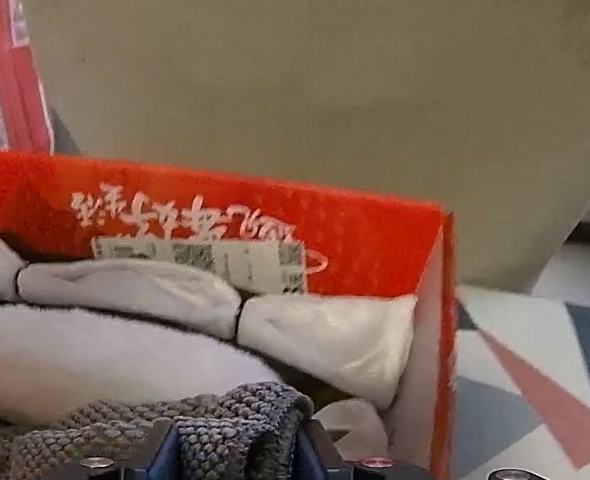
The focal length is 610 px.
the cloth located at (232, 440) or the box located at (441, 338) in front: cloth
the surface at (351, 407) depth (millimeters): 245
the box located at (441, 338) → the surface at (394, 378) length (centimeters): 4.2
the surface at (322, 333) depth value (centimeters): 27.3
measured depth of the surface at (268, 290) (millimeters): 346
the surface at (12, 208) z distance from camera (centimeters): 36.1
